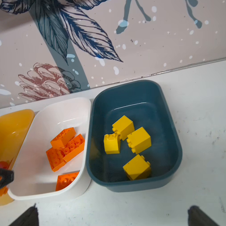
Prompt: Compared with the jaws, is the blue tub at (175, 144) on the left or the right?
(a) right
(b) left
Response: a

Prompt: How far does the hand have to reach forward to get level with the blue tub at (175, 144)?
(a) 98 mm
(b) 148 mm
Response: b

